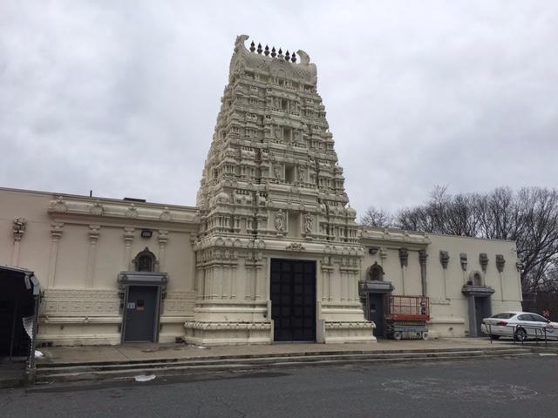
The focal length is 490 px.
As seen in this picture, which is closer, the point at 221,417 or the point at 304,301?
the point at 221,417

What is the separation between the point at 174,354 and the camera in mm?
15148

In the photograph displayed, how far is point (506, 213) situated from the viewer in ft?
148

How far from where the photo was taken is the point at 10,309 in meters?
16.6

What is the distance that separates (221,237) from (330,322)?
5.78m

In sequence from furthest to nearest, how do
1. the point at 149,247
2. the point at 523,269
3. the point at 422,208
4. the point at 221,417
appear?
the point at 422,208
the point at 523,269
the point at 149,247
the point at 221,417

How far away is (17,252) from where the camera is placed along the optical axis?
18500mm

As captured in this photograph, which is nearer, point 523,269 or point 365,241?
point 365,241

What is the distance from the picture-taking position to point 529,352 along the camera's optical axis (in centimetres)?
1997

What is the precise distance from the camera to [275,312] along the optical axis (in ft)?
66.5

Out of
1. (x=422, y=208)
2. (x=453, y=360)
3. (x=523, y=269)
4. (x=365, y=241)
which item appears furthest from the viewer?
(x=422, y=208)

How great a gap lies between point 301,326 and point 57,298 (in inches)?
381

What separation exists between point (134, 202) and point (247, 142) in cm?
561

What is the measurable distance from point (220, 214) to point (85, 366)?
8674mm

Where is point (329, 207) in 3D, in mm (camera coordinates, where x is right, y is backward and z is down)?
(2328, -22641, -61)

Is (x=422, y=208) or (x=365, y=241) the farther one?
(x=422, y=208)

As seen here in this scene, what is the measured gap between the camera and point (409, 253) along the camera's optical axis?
26156 millimetres

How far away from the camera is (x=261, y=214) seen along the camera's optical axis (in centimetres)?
2098

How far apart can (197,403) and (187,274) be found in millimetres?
12037

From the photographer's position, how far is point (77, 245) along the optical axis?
19.5 metres

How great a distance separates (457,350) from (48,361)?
553 inches

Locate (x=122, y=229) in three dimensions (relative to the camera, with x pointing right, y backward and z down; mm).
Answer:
(-6519, -20312, 853)

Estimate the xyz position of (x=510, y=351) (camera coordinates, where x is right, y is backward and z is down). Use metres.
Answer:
(9.19, -19.36, 5.66)
